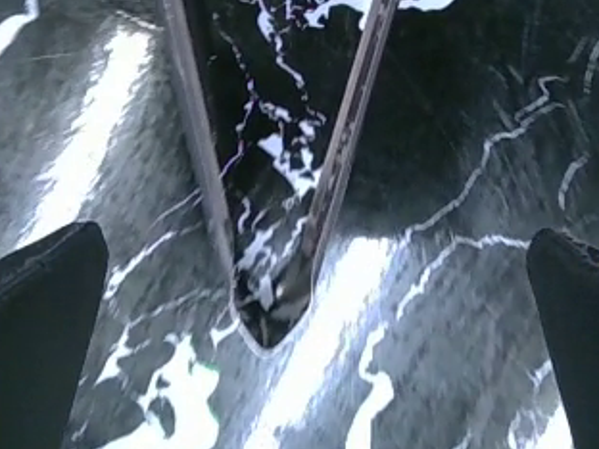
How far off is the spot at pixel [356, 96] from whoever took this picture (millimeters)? 205mm
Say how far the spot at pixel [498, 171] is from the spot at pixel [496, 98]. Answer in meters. 0.021m
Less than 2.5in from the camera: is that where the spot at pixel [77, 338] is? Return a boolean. false
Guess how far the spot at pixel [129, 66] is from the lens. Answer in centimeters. 20.2cm
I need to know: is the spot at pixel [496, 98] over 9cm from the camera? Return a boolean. true
